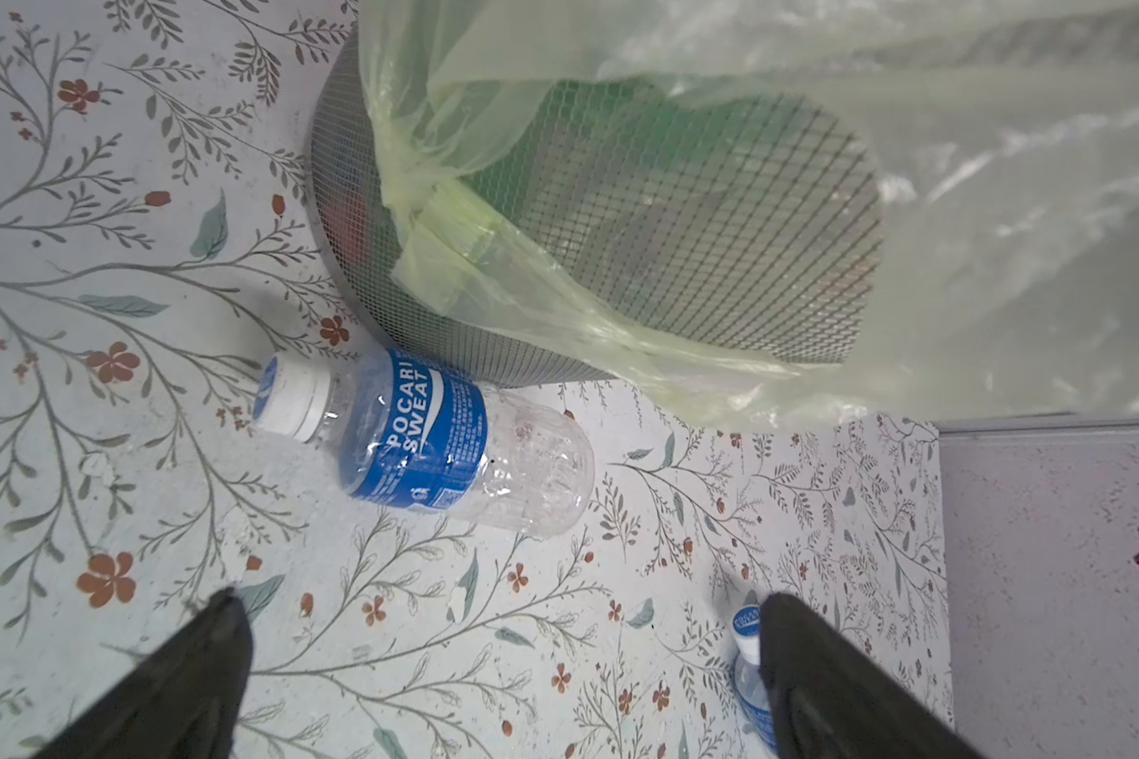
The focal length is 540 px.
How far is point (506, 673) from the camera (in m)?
0.29
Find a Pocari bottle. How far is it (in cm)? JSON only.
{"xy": [436, 444], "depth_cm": 21.9}
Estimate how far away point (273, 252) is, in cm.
25.6
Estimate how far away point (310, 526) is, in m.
0.24
